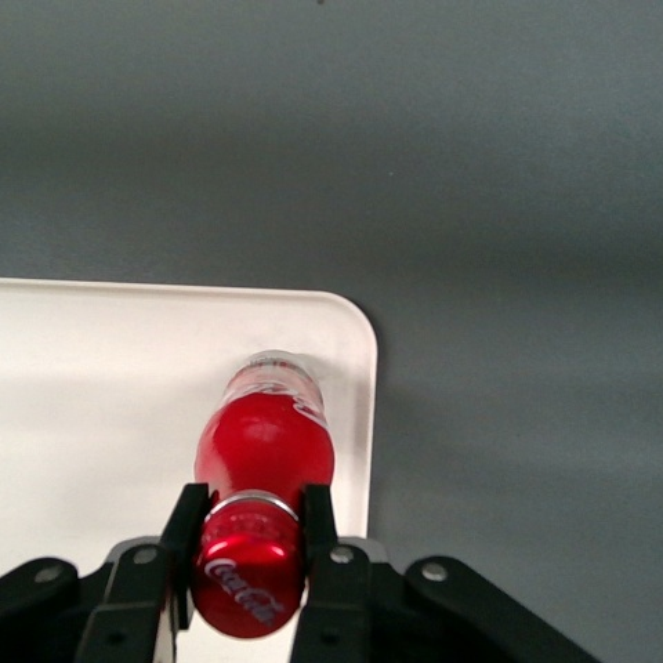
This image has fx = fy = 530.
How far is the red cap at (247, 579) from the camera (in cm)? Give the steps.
Physical size ≈ 3.1 cm
Endpoints: (247, 497), (247, 637)
Size in the image = 637 - 497 = 140 px
Distance = focal length × physical size / size in the image = 530 × 3.1 / 140 = 11.7 cm
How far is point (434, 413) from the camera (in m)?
0.314
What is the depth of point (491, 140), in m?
0.309
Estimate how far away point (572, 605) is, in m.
0.311
